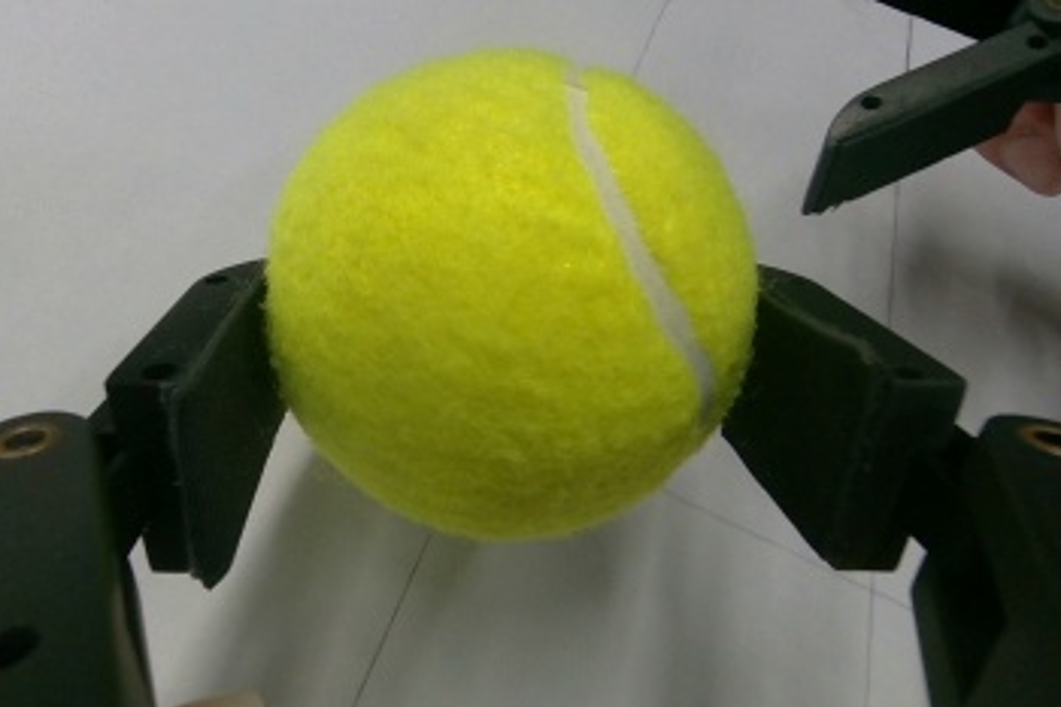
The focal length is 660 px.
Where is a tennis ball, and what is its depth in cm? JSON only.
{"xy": [513, 274], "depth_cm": 6.8}
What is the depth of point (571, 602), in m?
0.128
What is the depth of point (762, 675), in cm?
12.9
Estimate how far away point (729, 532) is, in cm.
14.3
